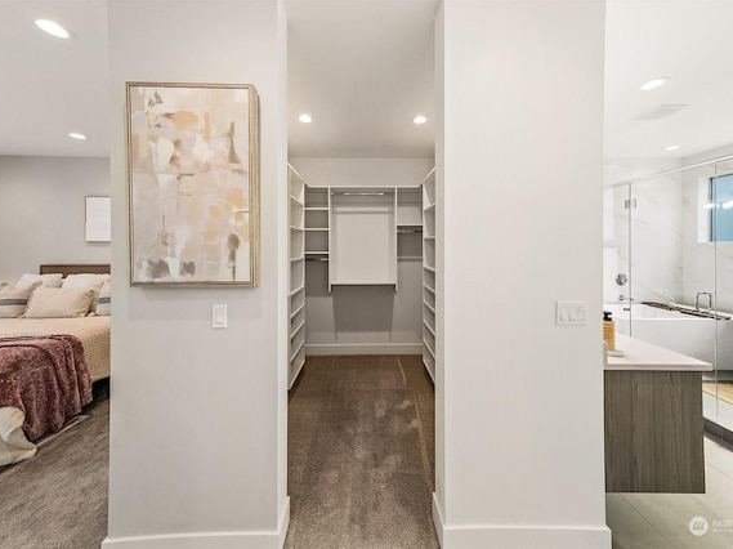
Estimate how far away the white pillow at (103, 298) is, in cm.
371.2
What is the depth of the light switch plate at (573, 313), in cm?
160.1
